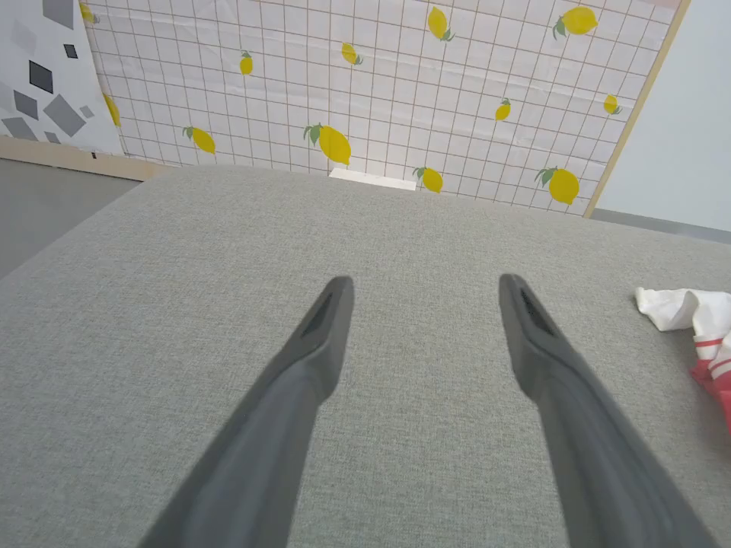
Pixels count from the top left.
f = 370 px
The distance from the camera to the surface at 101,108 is 97.1 cm.
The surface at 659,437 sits 20.3 cm from the camera.
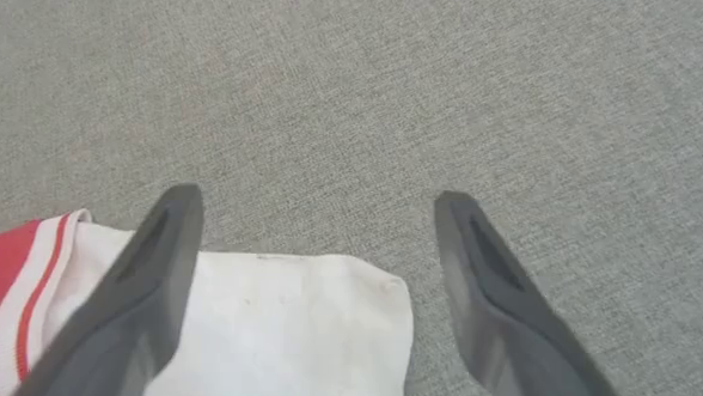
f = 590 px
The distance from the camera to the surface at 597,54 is 19.5 cm.
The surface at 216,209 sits 19.9 cm from the camera.
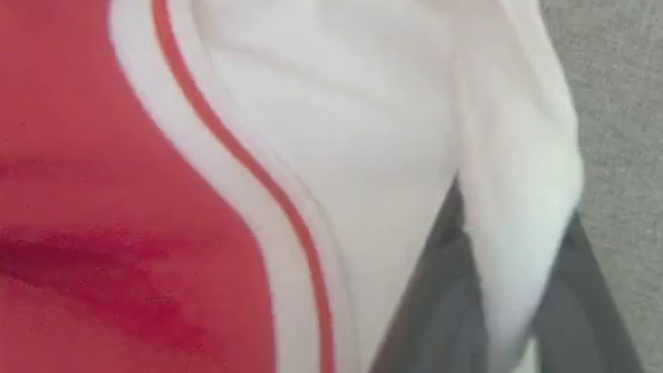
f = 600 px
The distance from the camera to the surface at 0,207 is 16.5 cm.
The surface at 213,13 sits 15.4 cm from the camera.
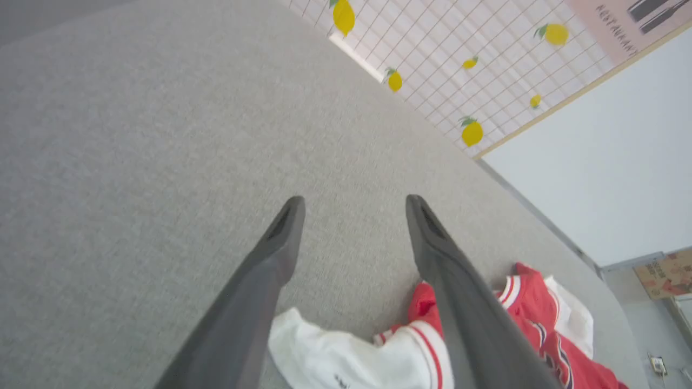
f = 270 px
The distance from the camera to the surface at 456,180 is 38.8 cm.
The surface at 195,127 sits 21.0 cm from the camera.
